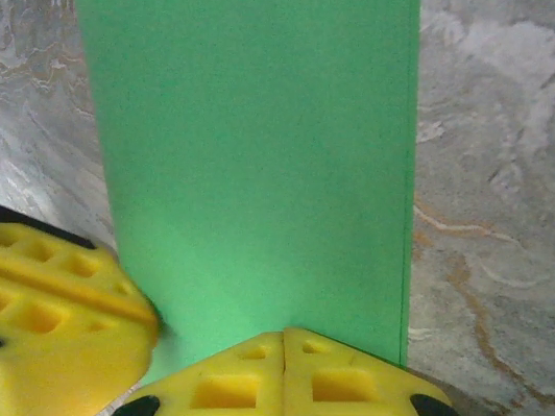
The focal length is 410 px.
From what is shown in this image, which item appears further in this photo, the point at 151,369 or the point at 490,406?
the point at 151,369

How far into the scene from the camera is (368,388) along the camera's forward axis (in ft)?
0.23

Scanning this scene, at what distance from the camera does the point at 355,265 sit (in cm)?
7.8

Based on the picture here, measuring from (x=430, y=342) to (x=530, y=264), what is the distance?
2.3 cm

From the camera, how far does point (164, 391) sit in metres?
0.07

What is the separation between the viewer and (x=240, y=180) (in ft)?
0.31

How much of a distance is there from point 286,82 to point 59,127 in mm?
112

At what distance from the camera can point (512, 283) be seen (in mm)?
60

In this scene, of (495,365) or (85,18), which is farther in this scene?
(85,18)

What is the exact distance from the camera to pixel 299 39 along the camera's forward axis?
7.4 cm

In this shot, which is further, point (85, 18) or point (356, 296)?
point (85, 18)

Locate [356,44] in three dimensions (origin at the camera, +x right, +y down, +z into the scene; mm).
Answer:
(13, -28, 68)

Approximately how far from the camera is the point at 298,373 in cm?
7.1

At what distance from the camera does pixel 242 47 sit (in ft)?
0.28

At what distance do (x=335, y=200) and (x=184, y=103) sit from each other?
48 millimetres

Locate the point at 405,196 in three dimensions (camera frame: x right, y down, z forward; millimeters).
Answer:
(22, -2, 69)

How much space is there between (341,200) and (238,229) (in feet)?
0.10

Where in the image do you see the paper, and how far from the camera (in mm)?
(260, 124), 85 mm
